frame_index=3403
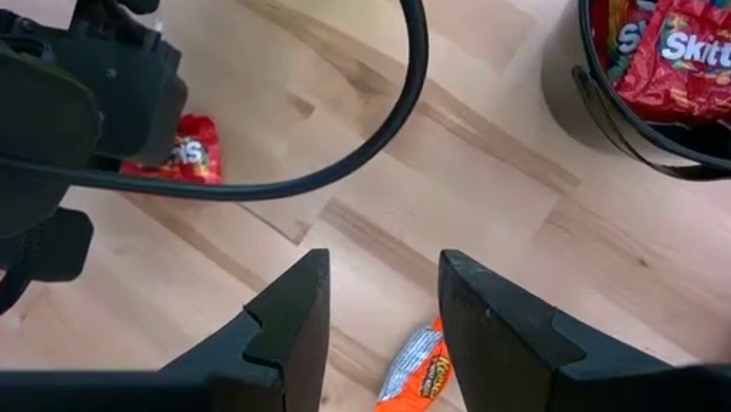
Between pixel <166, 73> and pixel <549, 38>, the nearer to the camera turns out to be pixel <166, 73>.
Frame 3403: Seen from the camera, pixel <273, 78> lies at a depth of 0.327 m.
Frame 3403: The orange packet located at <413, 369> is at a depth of 0.304 m.
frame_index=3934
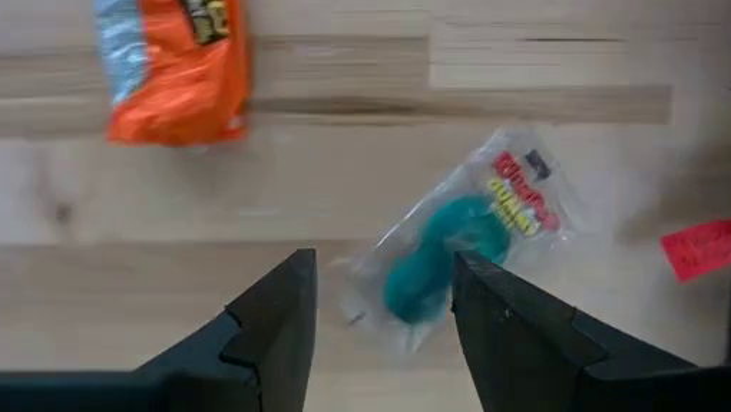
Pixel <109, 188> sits 0.136 m from the camera.
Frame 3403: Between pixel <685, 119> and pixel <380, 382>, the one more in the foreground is pixel <685, 119>.
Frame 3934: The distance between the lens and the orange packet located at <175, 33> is 0.114 m.
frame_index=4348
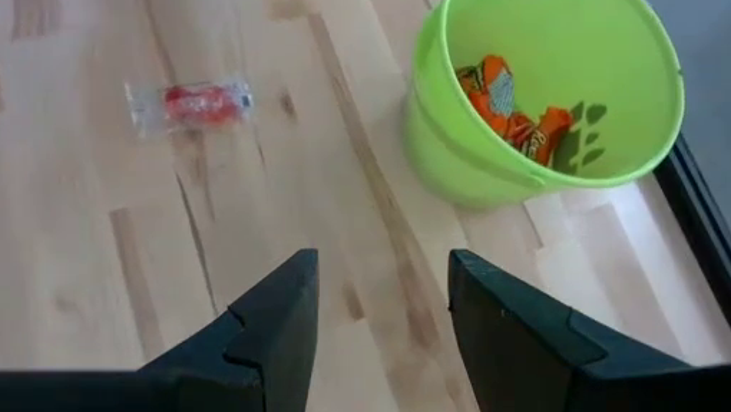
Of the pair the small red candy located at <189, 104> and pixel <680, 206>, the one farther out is pixel <680, 206>.
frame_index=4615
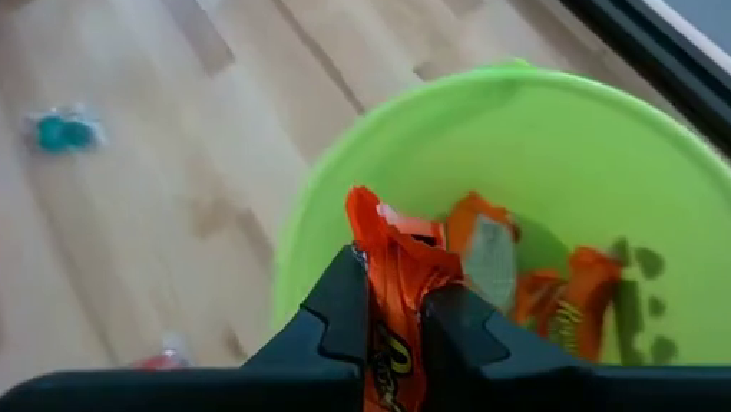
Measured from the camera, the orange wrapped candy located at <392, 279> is 0.087 m away.
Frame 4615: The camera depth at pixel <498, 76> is 0.156 m.
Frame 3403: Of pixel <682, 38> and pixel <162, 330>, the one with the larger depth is pixel <162, 330>.
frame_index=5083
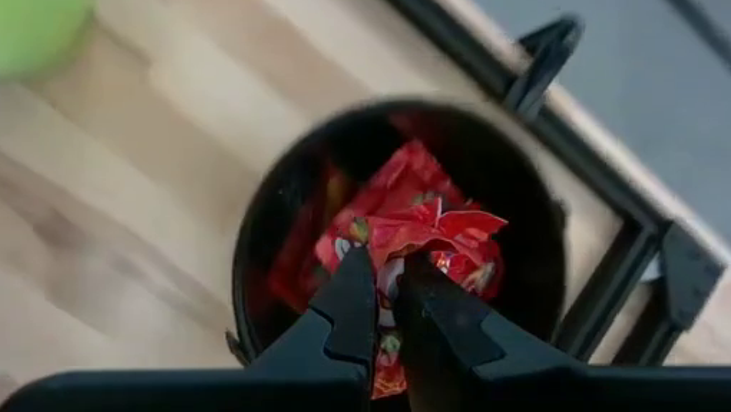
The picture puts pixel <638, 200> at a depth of 0.341 m.
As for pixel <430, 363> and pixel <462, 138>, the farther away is pixel <462, 138>.
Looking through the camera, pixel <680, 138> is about 1.411 m away.
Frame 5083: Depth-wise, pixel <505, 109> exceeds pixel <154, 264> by 0.051 m.
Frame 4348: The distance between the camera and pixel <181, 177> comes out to 0.295 m.
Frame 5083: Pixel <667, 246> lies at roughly 0.339 m from the camera.
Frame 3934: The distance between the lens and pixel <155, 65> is 0.114 m.
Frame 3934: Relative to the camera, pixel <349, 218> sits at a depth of 0.139 m.
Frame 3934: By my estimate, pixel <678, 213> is 0.141 m from the camera.
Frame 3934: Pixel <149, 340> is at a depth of 0.145 m.
